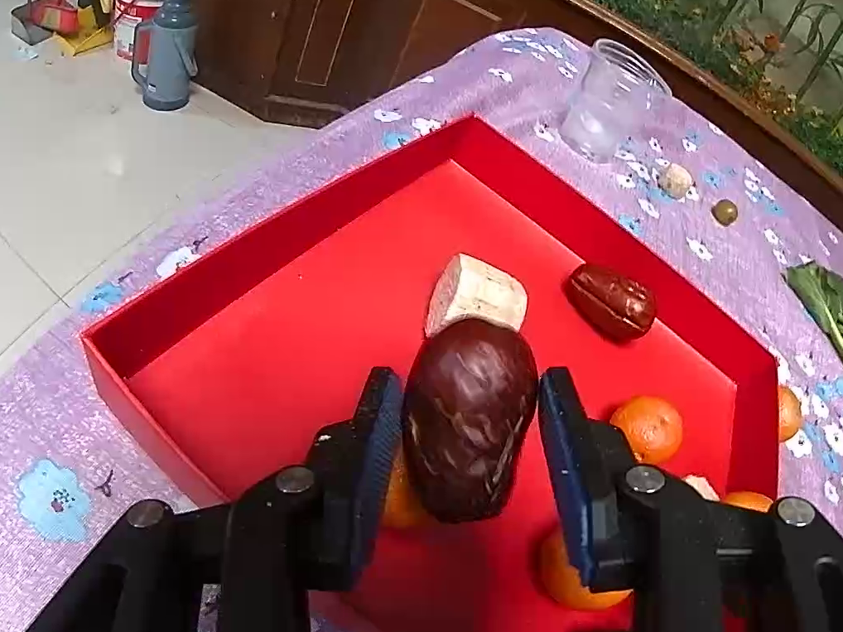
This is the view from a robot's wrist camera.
Operator: If your eyes travel up the frame, which of the wrinkled brown date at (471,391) or the white chunk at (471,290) is the final one they meet?
Robot: The white chunk
Operator: If a loop walks image rows from top to bottom, which of the white chunk or the wrinkled brown date does it hit last?
Robot: The wrinkled brown date
Operator: If the camera's far clipping plane were pulled steadily inward, which of the white chunk or the wrinkled brown date would get clipped first?
Robot: The white chunk
